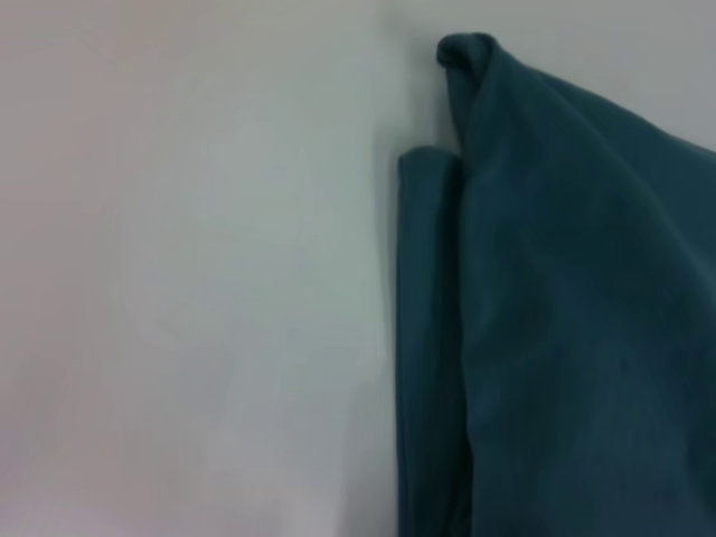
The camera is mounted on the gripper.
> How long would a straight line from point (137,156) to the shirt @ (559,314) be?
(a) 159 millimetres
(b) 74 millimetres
a
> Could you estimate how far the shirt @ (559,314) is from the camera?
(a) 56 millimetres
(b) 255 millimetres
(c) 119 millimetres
b
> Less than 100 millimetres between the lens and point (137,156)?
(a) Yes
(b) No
b
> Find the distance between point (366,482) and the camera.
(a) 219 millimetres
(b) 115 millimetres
a
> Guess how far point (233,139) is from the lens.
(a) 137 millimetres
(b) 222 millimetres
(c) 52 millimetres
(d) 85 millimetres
b
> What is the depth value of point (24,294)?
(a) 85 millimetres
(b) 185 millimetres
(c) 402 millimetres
b
